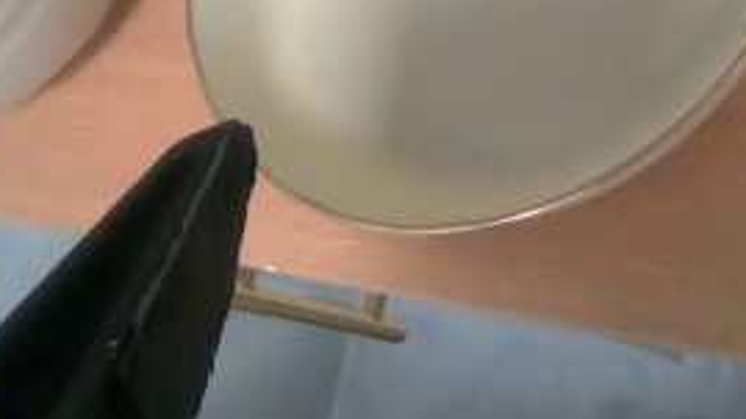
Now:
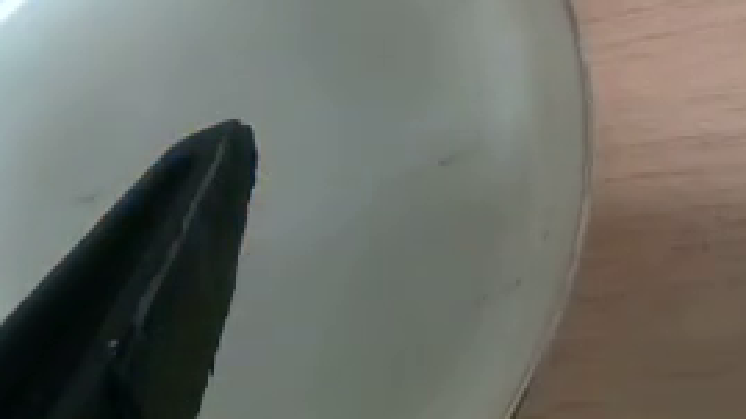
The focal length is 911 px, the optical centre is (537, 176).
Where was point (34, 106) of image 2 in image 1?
out of view
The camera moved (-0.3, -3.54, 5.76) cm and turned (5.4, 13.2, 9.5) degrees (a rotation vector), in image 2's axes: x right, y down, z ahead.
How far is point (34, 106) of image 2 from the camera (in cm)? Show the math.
Match in image 1: out of view, so can't triangulate
Estimated depth ≈ 17.4 cm
